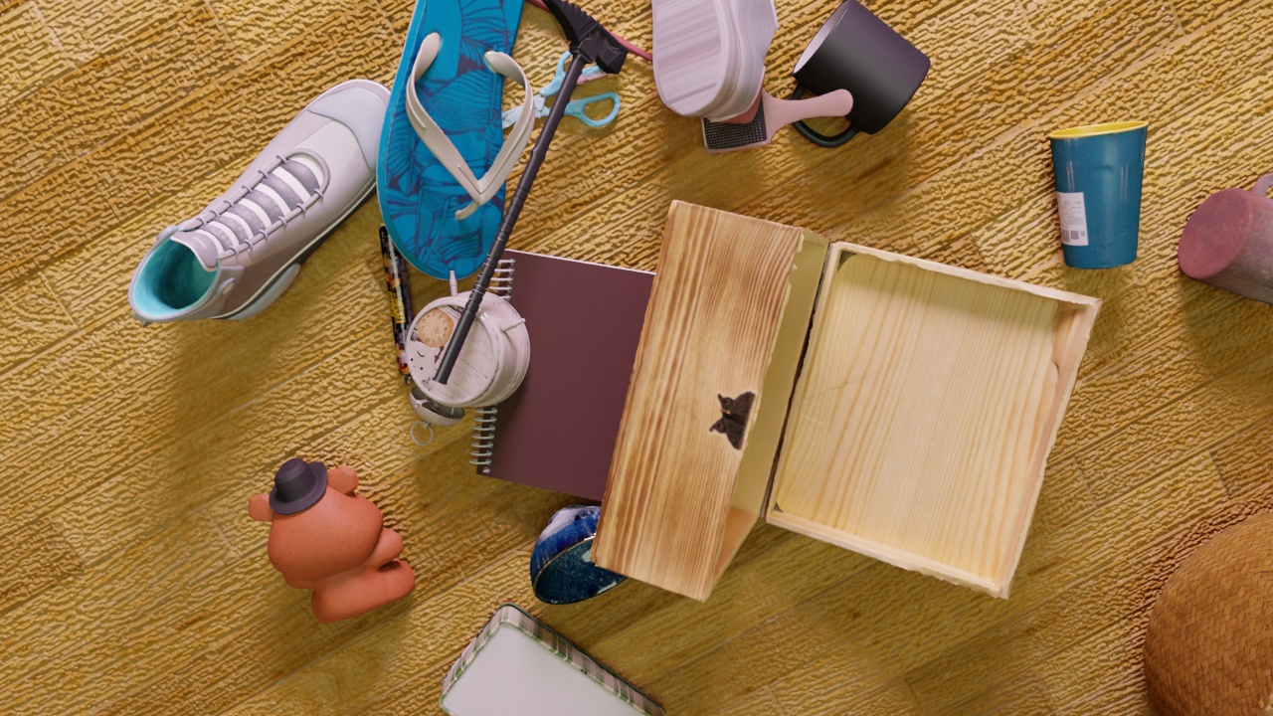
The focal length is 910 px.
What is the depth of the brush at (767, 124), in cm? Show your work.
Edge pixels: (704, 142), (848, 90)
Physical size parallel to the image plane ≈ 13.0 cm
Size in the image = sqrt((848 - 704)^2 + (142 - 90)^2) = 153 px
Depth = focal length * physical size / size in the image = 910 * 13.0 / 153 = 77.3 cm
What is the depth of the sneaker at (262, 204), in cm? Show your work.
Edge pixels: (133, 318), (390, 94)
Physical size parallel to the image plane ≈ 27.1 cm
Size in the image = sqrt((390 - 133)^2 + (318 - 94)^2) = 341 px
Depth = focal length * physical size / size in the image = 910 * 27.1 / 341 = 72.3 cm
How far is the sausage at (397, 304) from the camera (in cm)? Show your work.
Edge pixels: (385, 225), (407, 381)
Physical size parallel to the image plane ≈ 14.1 cm
Size in the image = sqrt((407 - 385)^2 + (381 - 225)^2) = 158 px
Depth = focal length * physical size / size in the image = 910 * 14.1 / 158 = 81.2 cm
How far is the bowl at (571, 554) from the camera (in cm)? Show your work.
Edge pixels: (558, 510), (591, 598)
Physical size parallel to the image plane ≈ 8.7 cm
Size in the image = sqrt((591 - 558)^2 + (598 - 510)^2) = 94 px
Depth = focal length * physical size / size in the image = 910 * 8.7 / 94 = 84.2 cm
